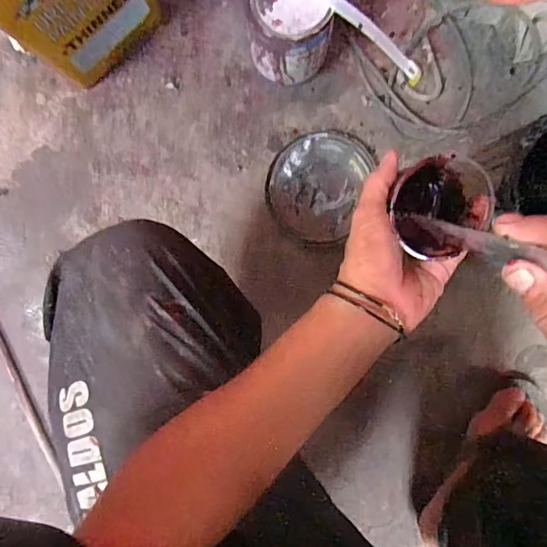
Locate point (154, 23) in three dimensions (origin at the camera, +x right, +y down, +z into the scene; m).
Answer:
(-0.157, -0.329, 0.639)

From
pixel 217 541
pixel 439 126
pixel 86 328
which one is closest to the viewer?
pixel 217 541

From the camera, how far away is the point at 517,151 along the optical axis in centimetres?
47.8

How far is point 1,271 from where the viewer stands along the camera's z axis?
679 millimetres

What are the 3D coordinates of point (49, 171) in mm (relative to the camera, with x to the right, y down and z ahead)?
(-316, -143, 669)

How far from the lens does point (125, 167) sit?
668mm

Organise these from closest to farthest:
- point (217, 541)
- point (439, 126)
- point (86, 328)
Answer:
point (217, 541) < point (86, 328) < point (439, 126)

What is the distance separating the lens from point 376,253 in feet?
1.18

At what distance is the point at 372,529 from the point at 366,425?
15.1 centimetres

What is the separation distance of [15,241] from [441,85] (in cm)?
62.8

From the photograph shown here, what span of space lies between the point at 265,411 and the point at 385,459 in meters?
0.43

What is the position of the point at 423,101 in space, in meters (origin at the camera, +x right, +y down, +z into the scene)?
(0.200, -0.228, 0.651)

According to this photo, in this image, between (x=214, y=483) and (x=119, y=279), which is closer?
(x=214, y=483)

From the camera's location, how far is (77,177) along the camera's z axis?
66.8cm

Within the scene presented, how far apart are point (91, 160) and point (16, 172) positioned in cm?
10.8

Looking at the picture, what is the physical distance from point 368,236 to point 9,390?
1.981 ft

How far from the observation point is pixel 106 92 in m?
0.65

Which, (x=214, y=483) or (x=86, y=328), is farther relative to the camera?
(x=86, y=328)

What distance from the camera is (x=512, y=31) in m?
0.63

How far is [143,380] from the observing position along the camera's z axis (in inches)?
14.25

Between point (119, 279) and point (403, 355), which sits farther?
point (403, 355)

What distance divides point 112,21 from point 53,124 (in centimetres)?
17.6

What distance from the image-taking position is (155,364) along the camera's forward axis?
36.5cm
